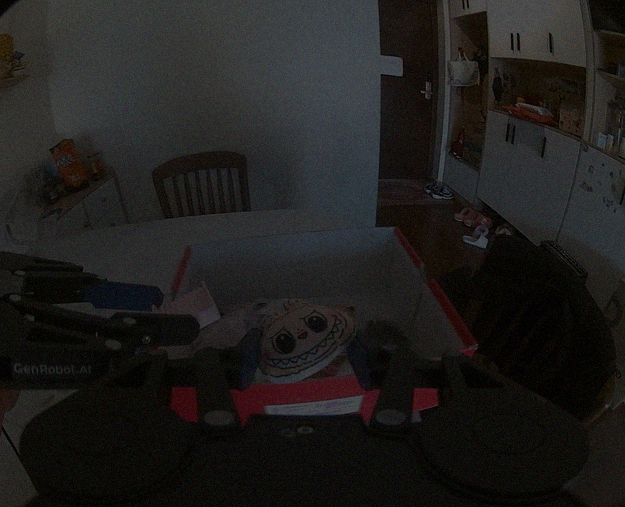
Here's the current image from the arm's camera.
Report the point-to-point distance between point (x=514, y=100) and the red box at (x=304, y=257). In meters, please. 2.51
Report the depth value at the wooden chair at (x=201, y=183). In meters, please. 1.26
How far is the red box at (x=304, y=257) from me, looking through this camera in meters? 0.39
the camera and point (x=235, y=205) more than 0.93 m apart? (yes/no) Yes.
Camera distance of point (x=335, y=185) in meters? 1.33
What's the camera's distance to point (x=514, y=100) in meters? 1.64
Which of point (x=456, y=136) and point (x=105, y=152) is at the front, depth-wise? point (x=105, y=152)
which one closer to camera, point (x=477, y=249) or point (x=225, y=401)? point (x=225, y=401)
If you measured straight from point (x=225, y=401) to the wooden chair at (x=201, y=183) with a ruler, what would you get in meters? 1.36
